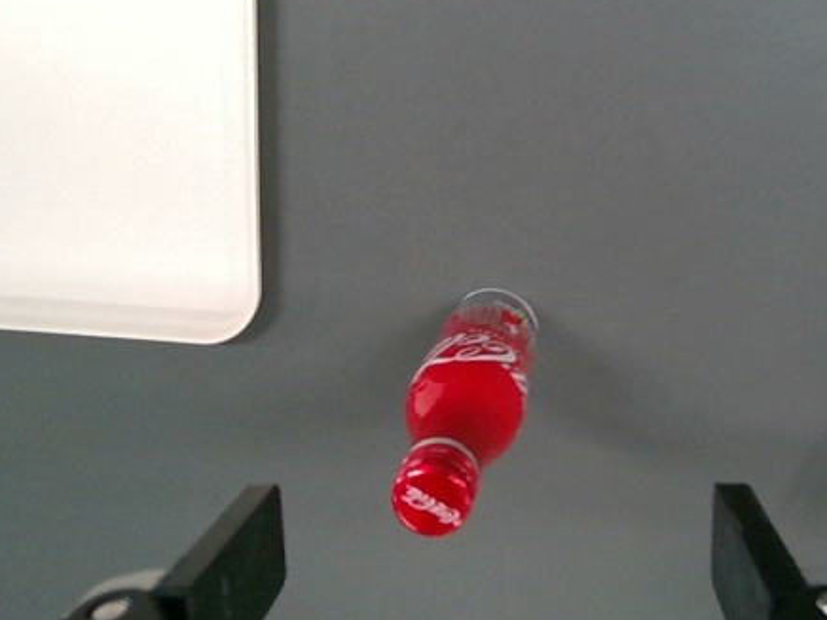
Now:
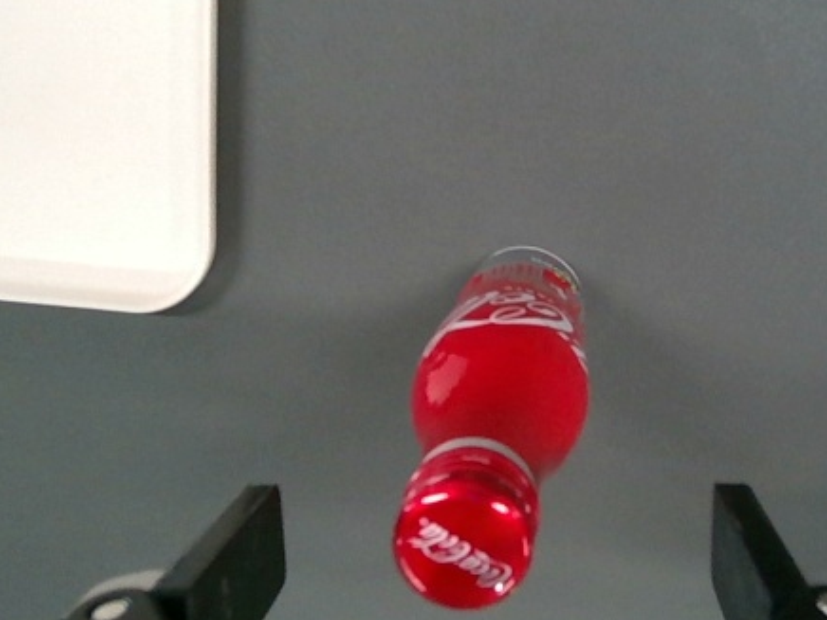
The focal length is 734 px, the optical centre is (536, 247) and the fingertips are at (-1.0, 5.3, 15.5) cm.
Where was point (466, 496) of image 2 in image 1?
[433, 472]
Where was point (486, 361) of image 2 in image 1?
[452, 386]
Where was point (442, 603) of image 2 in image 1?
[418, 532]
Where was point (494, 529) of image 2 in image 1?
[449, 491]
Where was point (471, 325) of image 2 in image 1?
[443, 361]
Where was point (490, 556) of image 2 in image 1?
[446, 505]
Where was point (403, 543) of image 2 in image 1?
[396, 498]
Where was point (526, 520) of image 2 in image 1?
[468, 486]
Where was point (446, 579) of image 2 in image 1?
[421, 518]
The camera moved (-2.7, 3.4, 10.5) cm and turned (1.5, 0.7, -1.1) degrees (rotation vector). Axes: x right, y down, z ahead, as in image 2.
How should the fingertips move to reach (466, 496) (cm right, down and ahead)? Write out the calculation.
In image 1: (433, 472)
Lens distortion: small
With the camera's turn undone = (433, 472) rotated by (-1.5, -0.7, 1.1) degrees = (418, 491)
Disparity in x = 418 − 466 = -48 px
Pixels from centre = 418 − 536 = -118 px
Depth = (focal length × move right − pixels from centre × move ahead) / disparity = (734 × (-2.7) − (-118) × 10.5) / (-48) = (-1981.8 − (-1239)) / (-48) = -742.8 / (-48) = 15.5 cm
Right of the camera = (x − centre x) × depth / focal length = (466 − 536) × 15.5 / 734 = -1.5 cm
Down from the camera = (y − centre y) × depth / focal length = (496 − 247) × 15.5 / 734 = 5.3 cm
Offset = (right, down, depth) − fingertips = (-1.5, 5.3, 15.5) − (-1.0, 5.3, 15.5) = (-0.5, 0.0, 0.0) cm
Between the fingers? yes
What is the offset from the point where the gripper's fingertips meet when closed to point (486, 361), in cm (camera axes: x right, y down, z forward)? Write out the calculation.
In image 1: (452, 386)
Lens distortion: small
With the camera's turn undone = (452, 386) rotated by (-1.5, -0.7, 1.1) degrees = (440, 404)
Disparity in x = 440 − 486 = -46 px
Pixels from centre = 440 − 536 = -96 px
Depth = (focal length × move right − pixels from centre × move ahead) / disparity = (734 × (-2.7) − (-96) × 10.5) / (-46) = (-1981.8 − (-1008)) / (-46) = -973.8 / (-46) = 21.2 cm
Right of the camera = (x − centre x) × depth / focal length = (486 − 536) × 21.2 / 734 = -1.4 cm
Down from the camera = (y − centre y) × depth / focal length = (361 − 247) × 21.2 / 734 = 3.3 cm
Offset = (right, down, depth) − fingertips = (-1.4, 3.3, 21.2) − (-1.0, 5.3, 15.5) = (-0.4, -2.0, 5.7) cm
Between the fingers? no
